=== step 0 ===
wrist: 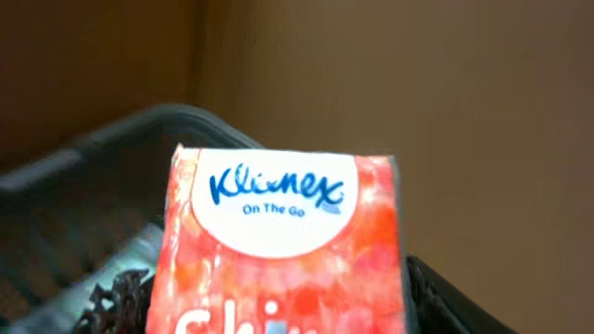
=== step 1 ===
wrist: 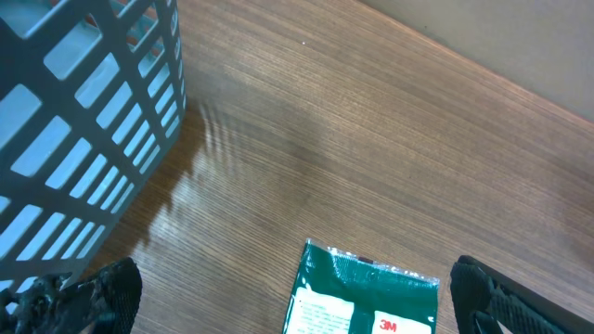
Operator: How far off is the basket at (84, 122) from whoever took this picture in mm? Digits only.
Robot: 144
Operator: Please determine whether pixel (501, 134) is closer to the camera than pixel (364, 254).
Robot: No.
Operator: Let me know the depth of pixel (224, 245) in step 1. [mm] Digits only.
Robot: 281
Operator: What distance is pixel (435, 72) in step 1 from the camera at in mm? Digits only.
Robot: 393
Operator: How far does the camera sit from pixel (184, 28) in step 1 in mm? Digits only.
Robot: 358
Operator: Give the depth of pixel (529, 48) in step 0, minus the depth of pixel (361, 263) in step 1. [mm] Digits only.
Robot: 54
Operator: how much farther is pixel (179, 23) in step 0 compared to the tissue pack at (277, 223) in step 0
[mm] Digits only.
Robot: 505
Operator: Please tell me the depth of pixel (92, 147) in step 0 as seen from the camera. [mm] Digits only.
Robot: 393
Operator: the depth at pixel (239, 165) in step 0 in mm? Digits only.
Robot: 70
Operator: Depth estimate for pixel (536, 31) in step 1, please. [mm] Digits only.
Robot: 348
